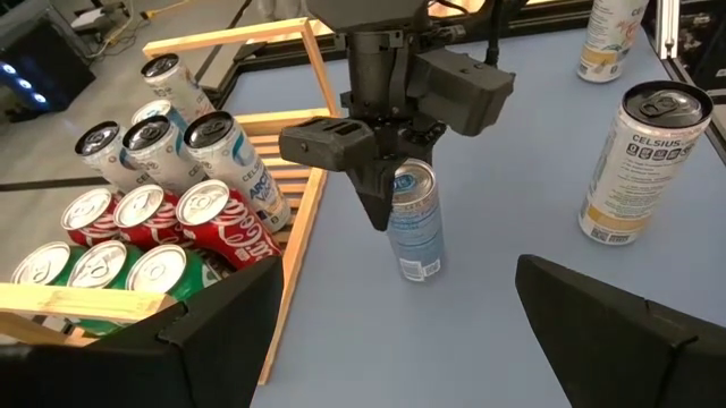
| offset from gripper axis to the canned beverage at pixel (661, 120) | right by 7.9 inches, then up by 1.0 inches |
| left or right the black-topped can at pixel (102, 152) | left |
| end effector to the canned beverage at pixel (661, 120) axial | 6.7 inches |
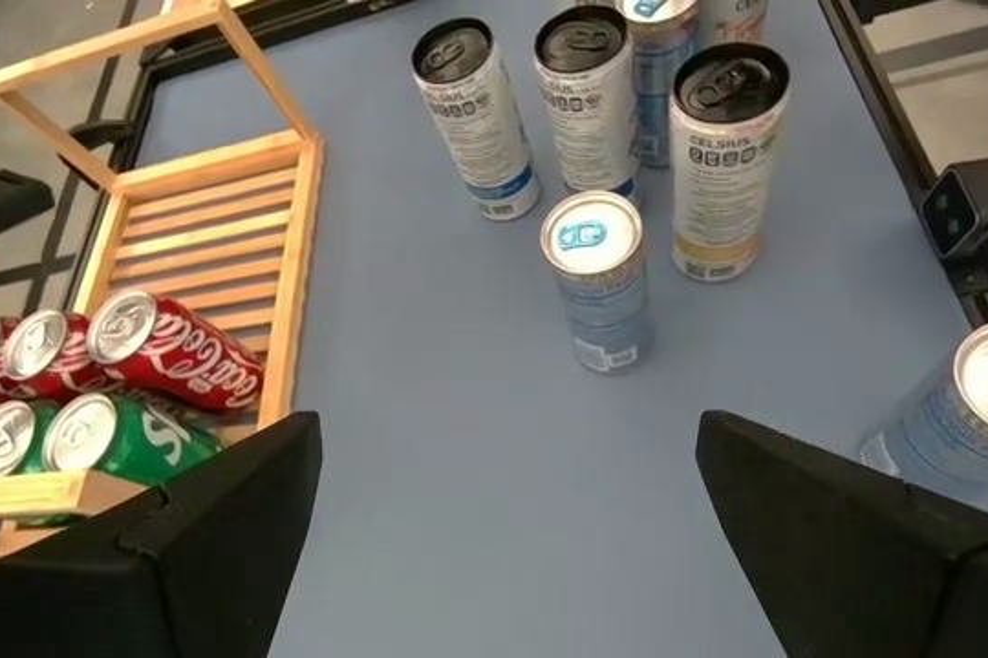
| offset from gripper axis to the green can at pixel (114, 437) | left by 8.4 inches, then down by 4.8 inches |
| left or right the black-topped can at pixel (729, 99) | right |
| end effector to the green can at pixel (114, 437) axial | 8.3 inches |
